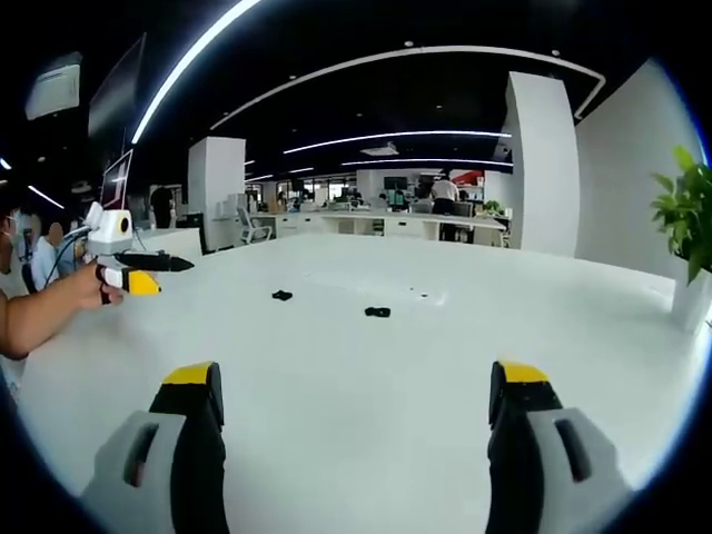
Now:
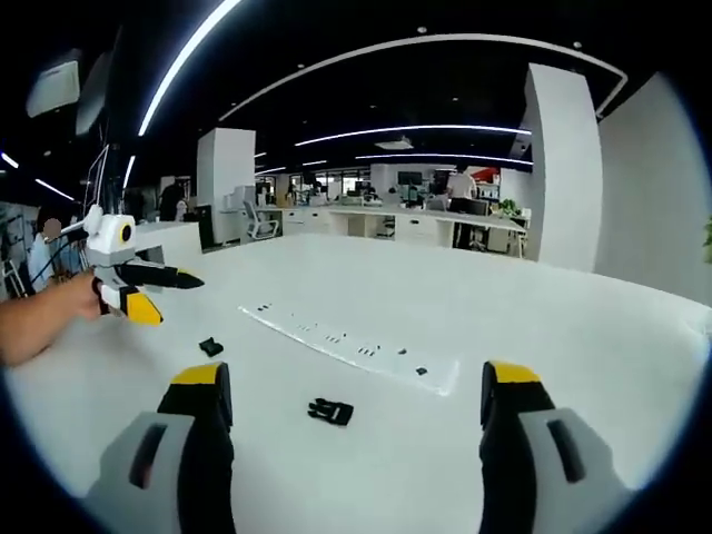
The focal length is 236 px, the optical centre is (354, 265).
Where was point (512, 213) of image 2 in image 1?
[495, 213]
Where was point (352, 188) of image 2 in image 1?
[338, 194]
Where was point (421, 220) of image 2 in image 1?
[408, 222]
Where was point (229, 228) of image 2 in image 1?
[222, 235]
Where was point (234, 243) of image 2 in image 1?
[228, 249]
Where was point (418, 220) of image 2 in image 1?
[406, 222]
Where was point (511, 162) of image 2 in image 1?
[492, 165]
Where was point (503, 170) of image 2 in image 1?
[487, 173]
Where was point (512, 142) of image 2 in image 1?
[495, 146]
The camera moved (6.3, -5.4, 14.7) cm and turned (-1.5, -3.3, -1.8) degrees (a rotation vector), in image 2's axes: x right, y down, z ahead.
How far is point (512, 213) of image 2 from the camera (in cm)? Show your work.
Match in image 1: (495, 213)
Lens distortion: too large to triangulate
Depth ~ 376.7 cm
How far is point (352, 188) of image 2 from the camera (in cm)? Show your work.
Match in image 1: (338, 194)
Lens distortion: small
Without the rotation = (338, 194) rotated by (1.5, 3.3, 1.8) degrees = (354, 187)
Disparity in x = 354 - 352 = 2 px, too small to triangulate
Depth ~ 469.8 cm
